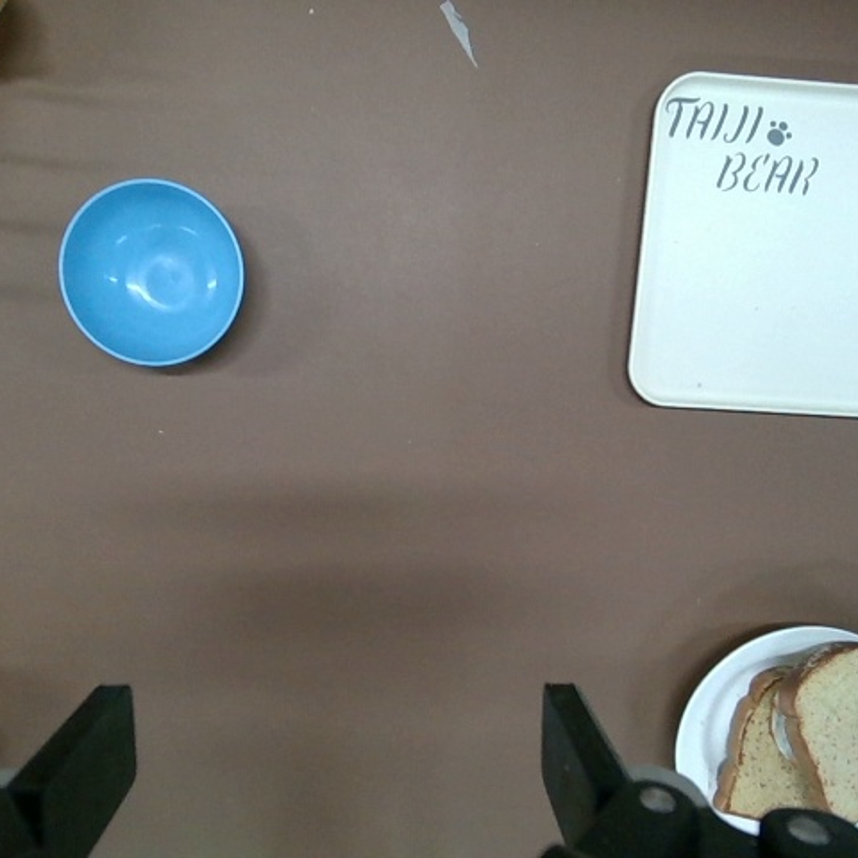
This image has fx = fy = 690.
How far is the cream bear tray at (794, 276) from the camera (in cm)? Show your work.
True size ≈ 26.6 cm
Edge pixels: (788, 411), (807, 82)
Apparent size = sqrt((807 - 788)^2 + (411 - 82)^2) = 330 px
Distance from the camera = focal length * true size / apparent size = 690 * 26.6 / 330 = 55.6 cm
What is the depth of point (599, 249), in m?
0.566
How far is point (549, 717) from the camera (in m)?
0.141
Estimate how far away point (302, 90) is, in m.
0.542
